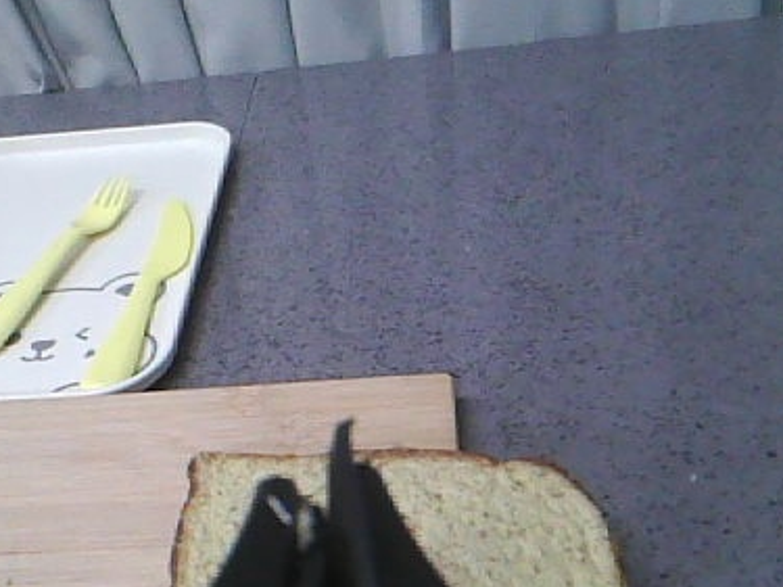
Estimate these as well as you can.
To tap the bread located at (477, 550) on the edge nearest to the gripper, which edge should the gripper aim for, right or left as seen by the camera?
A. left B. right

A

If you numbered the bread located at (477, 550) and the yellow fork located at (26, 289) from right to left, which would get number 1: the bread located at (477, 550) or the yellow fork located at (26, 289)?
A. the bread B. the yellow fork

A

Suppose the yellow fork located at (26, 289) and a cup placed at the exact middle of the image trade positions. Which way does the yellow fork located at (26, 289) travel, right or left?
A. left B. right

B

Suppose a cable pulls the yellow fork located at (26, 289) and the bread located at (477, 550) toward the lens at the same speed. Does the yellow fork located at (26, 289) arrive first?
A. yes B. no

B

